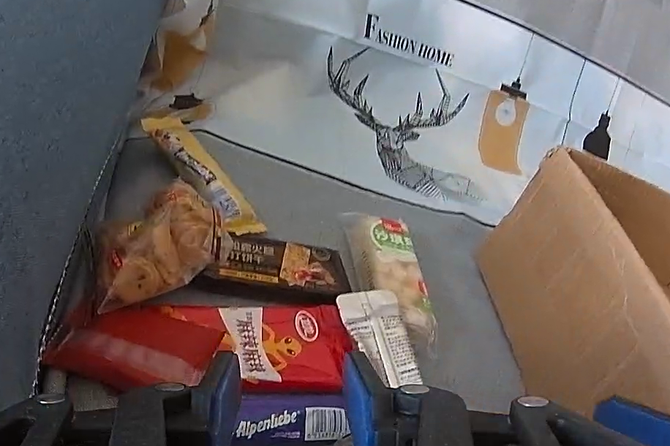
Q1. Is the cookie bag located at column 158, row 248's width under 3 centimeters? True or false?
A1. False.

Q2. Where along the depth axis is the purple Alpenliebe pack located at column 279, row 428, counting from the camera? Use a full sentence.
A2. The distance from the camera to the purple Alpenliebe pack located at column 279, row 428 is 25.0 centimeters.

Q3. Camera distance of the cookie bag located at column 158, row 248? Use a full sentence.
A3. The depth of the cookie bag located at column 158, row 248 is 28.1 centimeters.

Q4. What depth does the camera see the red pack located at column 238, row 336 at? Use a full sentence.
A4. The distance from the camera to the red pack located at column 238, row 336 is 30.0 centimeters.

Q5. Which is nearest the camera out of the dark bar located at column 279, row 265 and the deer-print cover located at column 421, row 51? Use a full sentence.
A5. Between the dark bar located at column 279, row 265 and the deer-print cover located at column 421, row 51, the one more in the foreground is the dark bar.

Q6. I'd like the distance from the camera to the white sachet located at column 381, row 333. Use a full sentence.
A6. Along the camera's viewing axis, the white sachet located at column 381, row 333 is 31.4 centimeters out.

